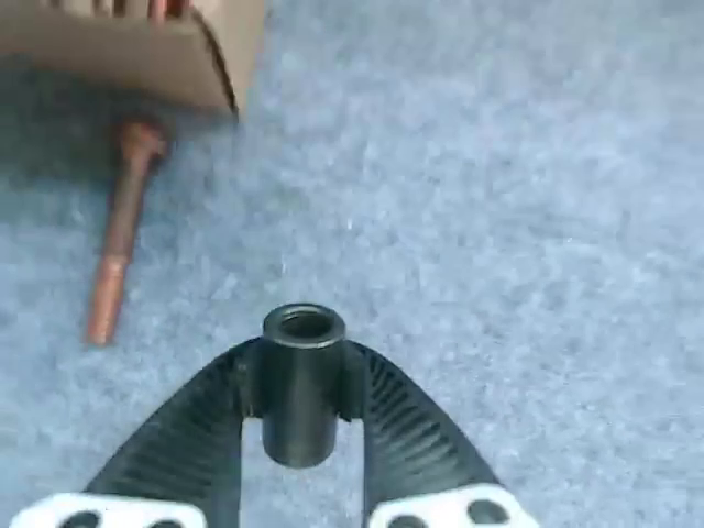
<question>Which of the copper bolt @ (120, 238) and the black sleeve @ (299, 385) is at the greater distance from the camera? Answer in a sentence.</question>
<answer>Of the copper bolt @ (120, 238) and the black sleeve @ (299, 385), the one with the larger depth is the copper bolt.</answer>
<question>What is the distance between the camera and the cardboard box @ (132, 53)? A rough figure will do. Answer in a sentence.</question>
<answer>The cardboard box @ (132, 53) sits 142 mm from the camera.</answer>
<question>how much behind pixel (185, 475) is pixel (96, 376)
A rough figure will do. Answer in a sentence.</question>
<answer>The extra depth of pixel (96, 376) over pixel (185, 475) is 93 mm.</answer>
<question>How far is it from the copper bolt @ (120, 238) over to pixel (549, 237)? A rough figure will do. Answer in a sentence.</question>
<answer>Going straight from the copper bolt @ (120, 238) to pixel (549, 237) covers 151 mm.</answer>
